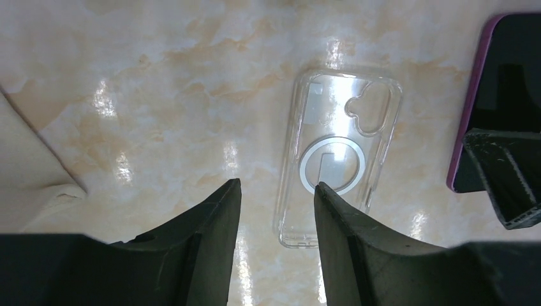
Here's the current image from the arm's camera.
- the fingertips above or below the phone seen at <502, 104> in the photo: below
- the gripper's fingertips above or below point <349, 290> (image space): above
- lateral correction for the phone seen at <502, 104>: right
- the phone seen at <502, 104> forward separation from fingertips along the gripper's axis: 90 mm
